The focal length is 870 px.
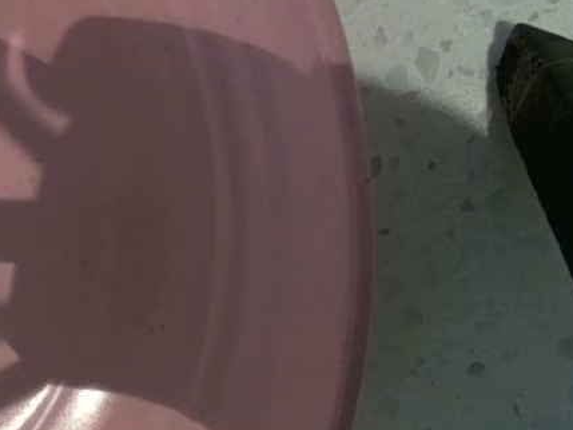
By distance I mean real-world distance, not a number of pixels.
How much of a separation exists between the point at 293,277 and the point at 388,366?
2.4 cm

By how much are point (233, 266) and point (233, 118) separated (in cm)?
2.3

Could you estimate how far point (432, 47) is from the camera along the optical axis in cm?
13.6

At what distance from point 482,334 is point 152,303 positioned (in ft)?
0.164

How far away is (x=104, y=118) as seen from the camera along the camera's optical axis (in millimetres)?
135

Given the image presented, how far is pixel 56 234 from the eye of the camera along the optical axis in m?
0.140

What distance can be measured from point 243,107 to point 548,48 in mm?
42

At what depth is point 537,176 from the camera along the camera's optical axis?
117 mm

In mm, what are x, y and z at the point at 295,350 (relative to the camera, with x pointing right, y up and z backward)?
(1, -19, -130)

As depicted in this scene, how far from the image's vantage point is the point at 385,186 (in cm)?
14.0

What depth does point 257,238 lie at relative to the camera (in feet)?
0.436

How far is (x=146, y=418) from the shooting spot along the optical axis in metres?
0.145

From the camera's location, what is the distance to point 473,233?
0.140 m

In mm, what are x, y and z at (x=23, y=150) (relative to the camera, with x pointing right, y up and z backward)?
(-43, 10, -137)

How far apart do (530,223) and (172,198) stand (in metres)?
0.053

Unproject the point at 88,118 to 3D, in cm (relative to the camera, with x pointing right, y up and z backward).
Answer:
(-3.1, 1.5, -13.5)

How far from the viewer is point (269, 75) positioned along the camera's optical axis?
4.99 inches

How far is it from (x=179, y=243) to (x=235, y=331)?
16 millimetres
